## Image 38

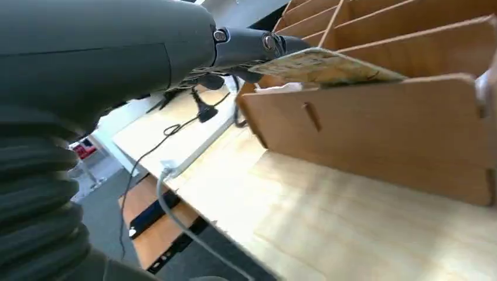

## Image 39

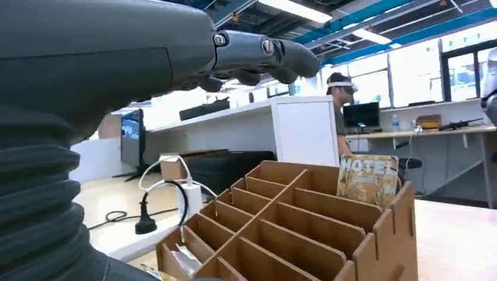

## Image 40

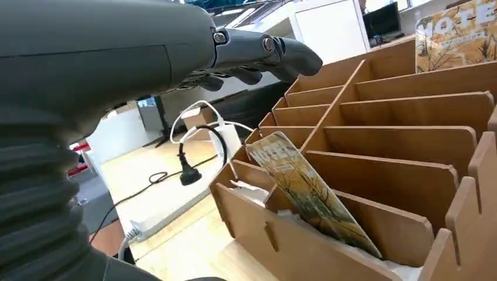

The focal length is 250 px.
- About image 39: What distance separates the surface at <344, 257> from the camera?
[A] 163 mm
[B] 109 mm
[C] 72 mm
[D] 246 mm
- A
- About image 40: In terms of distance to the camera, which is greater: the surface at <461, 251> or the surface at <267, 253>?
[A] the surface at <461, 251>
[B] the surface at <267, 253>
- B
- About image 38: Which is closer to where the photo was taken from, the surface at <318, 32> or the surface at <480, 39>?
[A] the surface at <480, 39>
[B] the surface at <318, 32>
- A
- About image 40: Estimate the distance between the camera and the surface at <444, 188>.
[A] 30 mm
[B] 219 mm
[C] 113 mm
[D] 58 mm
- C
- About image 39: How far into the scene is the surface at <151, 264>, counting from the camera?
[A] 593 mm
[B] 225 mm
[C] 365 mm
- C
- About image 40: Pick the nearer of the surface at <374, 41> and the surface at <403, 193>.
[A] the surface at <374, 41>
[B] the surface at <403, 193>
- B
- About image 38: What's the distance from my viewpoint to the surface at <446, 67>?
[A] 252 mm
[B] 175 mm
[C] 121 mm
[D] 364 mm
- C
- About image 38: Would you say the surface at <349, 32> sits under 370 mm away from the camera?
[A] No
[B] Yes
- B
